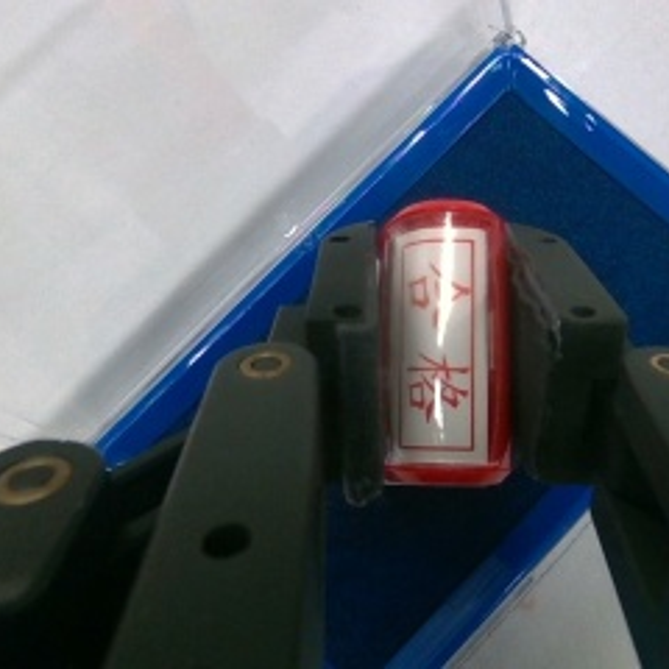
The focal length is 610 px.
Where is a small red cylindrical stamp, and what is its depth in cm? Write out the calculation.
Position in the image: (441, 241)
Edges: (444, 202), (444, 483)
Size in the image = 483 - 202 = 281 px
Physical size ≈ 4.8 cm
Depth = focal length × physical size / size in the image = 610 × 4.8 / 281 = 10.4 cm
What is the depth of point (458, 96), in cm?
13.4
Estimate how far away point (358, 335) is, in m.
0.083
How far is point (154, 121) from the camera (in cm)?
15.6
